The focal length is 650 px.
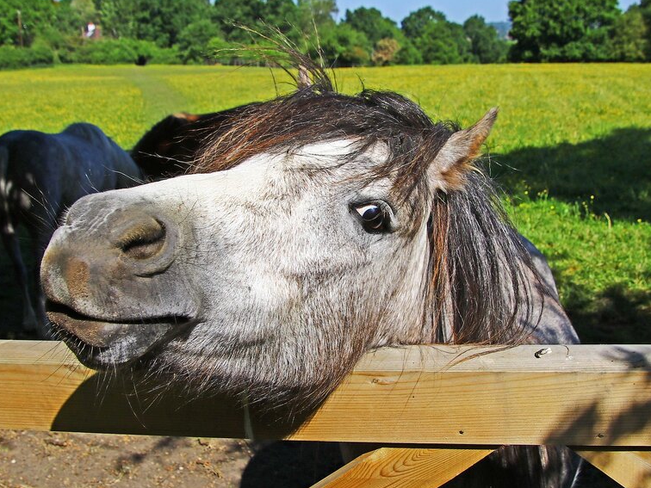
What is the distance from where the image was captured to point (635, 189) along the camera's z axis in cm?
1002

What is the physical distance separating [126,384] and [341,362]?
1.79 feet

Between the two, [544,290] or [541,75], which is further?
[541,75]

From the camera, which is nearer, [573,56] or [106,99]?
[106,99]

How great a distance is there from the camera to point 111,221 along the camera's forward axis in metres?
1.32

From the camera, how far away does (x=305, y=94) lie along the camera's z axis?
85.7 inches

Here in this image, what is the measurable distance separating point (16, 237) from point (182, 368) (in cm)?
527

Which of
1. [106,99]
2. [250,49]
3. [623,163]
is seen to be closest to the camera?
[250,49]

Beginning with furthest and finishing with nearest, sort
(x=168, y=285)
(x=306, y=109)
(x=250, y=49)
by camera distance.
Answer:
(x=250, y=49), (x=306, y=109), (x=168, y=285)

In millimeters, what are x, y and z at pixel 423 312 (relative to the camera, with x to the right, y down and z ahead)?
(312, 218, 2077)

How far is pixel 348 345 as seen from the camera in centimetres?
172

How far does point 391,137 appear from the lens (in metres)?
1.93

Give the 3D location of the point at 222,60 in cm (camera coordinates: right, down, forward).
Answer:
(-53, -95, 337)

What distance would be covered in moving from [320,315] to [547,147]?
44.8 feet

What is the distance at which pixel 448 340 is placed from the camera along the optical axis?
6.91 feet

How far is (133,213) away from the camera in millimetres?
1349

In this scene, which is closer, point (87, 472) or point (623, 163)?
point (87, 472)

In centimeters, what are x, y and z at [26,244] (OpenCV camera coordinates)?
(-337, 0, 759)

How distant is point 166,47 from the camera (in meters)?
74.0

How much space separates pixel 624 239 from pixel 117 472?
6.20 meters

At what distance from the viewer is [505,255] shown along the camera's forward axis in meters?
2.23

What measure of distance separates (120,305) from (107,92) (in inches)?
1432

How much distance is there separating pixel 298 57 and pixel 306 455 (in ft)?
10.8
